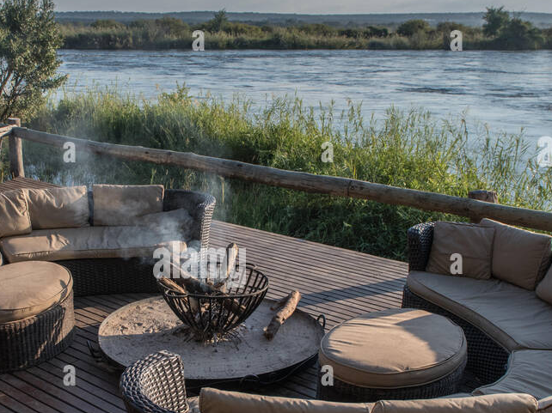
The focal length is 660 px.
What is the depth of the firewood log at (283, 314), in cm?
485.0
